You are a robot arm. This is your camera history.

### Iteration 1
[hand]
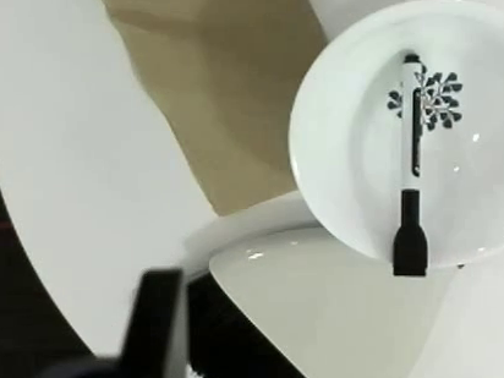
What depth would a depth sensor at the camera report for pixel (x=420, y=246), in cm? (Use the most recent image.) 46.8 centimeters

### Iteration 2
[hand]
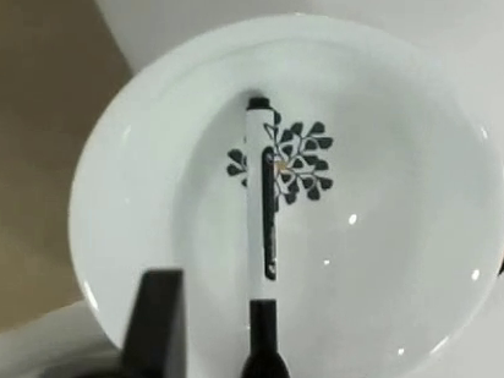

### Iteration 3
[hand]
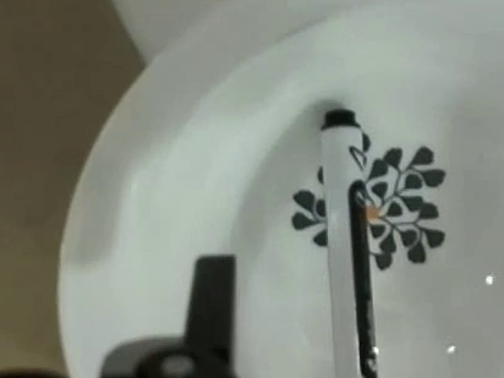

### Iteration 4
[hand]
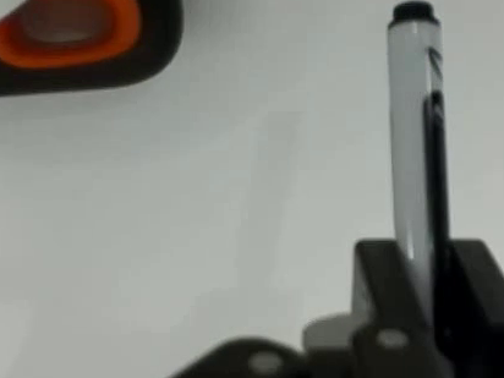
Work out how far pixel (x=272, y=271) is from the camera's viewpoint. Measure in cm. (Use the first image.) 54.0 centimeters
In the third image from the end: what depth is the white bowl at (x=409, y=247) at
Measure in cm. 33.9 centimeters
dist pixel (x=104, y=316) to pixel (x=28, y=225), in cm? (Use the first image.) 7.9 centimeters
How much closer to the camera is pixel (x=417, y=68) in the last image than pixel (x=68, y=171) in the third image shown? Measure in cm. 6.3 centimeters
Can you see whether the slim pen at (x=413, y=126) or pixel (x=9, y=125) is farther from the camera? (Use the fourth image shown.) pixel (x=9, y=125)
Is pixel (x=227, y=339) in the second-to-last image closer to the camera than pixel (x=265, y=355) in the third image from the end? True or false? true
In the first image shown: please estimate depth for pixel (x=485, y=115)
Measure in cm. 50.4 centimeters
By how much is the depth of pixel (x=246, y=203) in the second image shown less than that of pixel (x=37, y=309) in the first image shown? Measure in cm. 112.4 centimeters
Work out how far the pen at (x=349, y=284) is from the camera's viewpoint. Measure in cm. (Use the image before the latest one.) 21.8 centimeters
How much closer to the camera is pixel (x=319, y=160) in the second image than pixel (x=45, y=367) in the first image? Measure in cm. 117.3 centimeters
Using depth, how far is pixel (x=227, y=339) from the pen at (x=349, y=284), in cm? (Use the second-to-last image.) 9.1 centimeters
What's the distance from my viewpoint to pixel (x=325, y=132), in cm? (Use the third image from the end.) 34.2 centimeters
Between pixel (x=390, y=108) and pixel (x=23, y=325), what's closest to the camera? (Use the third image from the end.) pixel (x=390, y=108)
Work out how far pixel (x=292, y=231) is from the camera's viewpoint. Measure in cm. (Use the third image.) 23.6 centimeters
